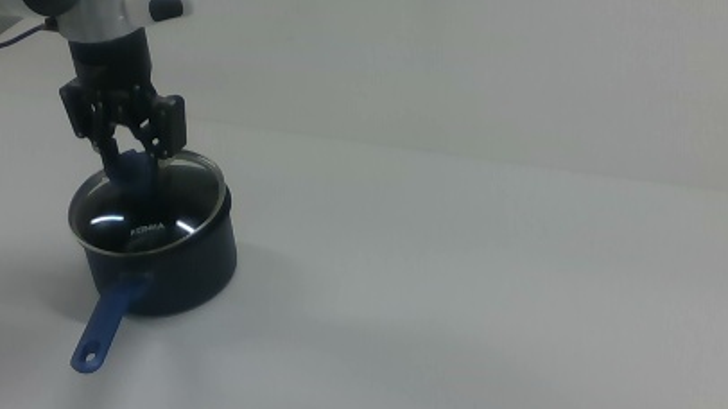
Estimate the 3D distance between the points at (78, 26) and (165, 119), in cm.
12.4
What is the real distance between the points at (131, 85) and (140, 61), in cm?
2.4
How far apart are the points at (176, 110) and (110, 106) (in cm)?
7.4
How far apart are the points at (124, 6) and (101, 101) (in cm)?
11.8
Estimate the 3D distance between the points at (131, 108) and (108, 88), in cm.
3.9
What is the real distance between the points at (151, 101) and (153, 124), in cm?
3.5
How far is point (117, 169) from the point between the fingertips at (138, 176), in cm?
3.0
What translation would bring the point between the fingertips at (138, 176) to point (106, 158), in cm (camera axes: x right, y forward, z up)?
-3.3, -0.4, 1.9
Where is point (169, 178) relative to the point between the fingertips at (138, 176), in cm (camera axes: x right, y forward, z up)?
3.5, -2.7, -0.2
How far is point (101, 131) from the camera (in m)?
1.113
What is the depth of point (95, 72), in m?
1.037
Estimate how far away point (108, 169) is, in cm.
114.6
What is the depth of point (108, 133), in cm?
113.8
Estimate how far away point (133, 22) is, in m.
1.015
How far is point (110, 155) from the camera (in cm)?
114.4
